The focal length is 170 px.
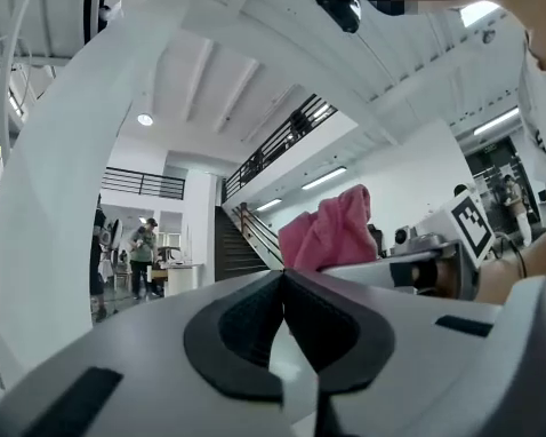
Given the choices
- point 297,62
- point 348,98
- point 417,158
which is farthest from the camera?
point 417,158

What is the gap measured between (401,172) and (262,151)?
349.8cm

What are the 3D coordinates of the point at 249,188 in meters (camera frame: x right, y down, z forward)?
(-0.631, -0.799, 4.515)

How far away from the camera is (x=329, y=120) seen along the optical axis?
224.7 centimetres

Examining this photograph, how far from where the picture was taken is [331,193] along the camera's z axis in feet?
12.36

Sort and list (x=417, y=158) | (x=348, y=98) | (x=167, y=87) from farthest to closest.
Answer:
(x=167, y=87), (x=417, y=158), (x=348, y=98)

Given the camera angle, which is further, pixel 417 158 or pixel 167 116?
pixel 167 116

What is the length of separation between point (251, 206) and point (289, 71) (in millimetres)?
4303

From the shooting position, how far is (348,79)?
141.4cm

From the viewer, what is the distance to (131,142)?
4.72m

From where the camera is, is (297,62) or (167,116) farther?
(167,116)

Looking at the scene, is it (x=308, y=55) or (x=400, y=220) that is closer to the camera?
(x=308, y=55)

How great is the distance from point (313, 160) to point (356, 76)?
1.56 meters

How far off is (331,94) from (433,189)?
2.19m

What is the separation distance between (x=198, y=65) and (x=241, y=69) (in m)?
1.28

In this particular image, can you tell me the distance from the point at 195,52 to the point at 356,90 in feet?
14.68

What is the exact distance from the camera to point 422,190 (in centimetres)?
220.2

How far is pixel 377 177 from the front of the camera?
2.85 metres

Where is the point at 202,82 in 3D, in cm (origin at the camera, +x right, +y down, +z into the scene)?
(-229.3, -413.8, 420.2)

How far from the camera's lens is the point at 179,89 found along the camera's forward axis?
422.7 centimetres

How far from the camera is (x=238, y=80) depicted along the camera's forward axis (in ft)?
14.12

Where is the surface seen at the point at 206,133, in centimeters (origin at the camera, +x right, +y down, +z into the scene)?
(-278.6, -339.7, 626.5)

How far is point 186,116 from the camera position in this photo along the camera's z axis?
5.34m
